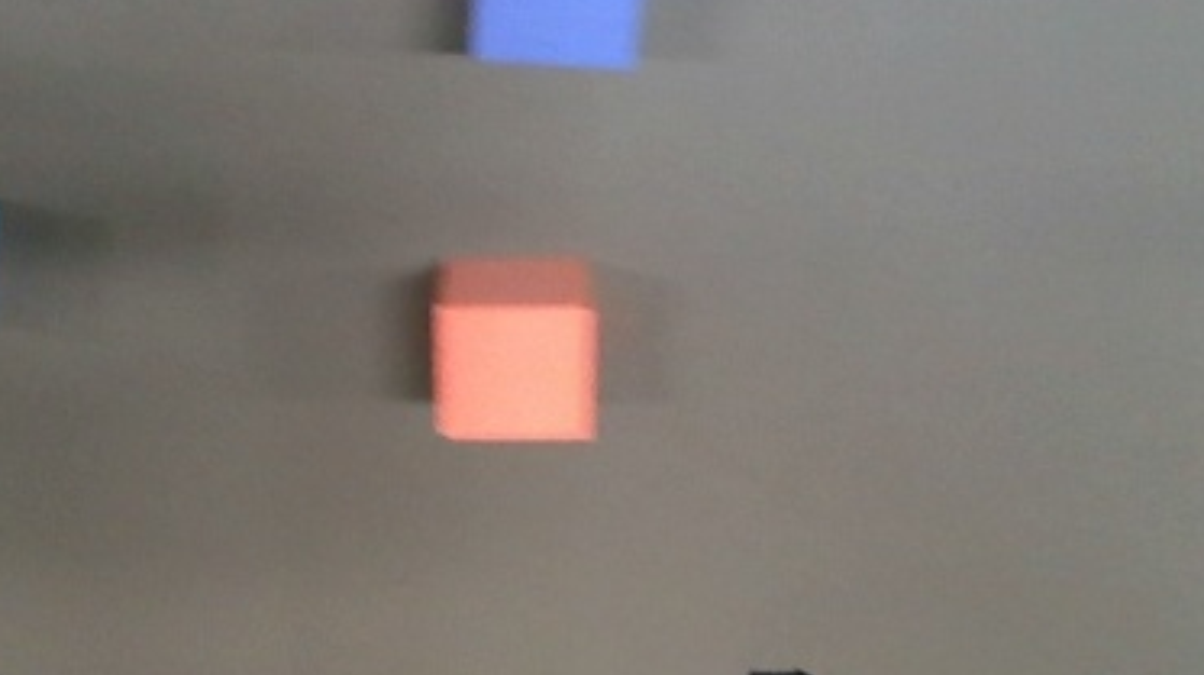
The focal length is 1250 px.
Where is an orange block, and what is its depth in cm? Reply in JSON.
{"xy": [514, 318], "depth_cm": 51.4}
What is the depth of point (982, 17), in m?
0.523
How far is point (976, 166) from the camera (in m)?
0.545
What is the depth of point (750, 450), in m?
0.597
